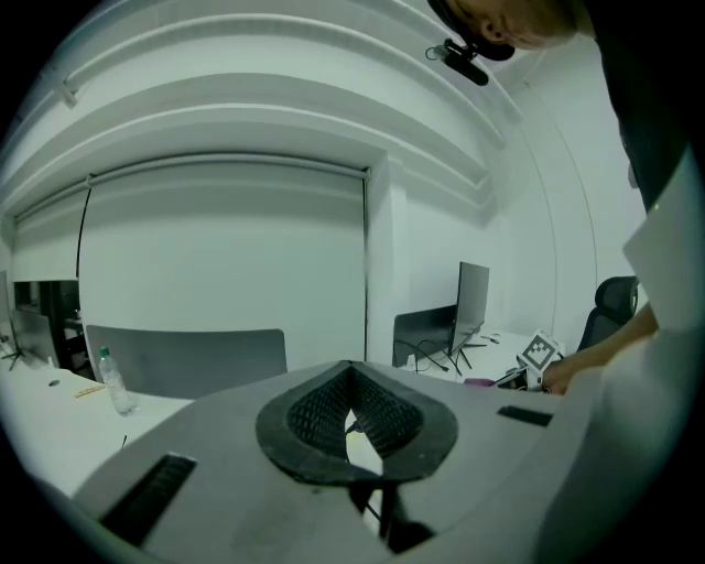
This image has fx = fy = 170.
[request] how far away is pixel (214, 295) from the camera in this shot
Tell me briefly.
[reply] It's roughly 60.8 centimeters from the lens.
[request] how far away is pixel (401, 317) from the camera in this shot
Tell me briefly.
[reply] It's roughly 65.8 centimeters from the lens.
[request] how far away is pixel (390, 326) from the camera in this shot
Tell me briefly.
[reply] It's roughly 72.9 centimeters from the lens.
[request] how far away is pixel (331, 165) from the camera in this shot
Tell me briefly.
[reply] It's roughly 77.1 centimeters from the lens.
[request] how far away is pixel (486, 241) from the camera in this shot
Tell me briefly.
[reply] It's roughly 112.6 centimeters from the lens.
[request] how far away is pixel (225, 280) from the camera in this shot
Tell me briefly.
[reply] It's roughly 62.8 centimeters from the lens.
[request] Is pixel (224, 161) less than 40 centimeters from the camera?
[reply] no
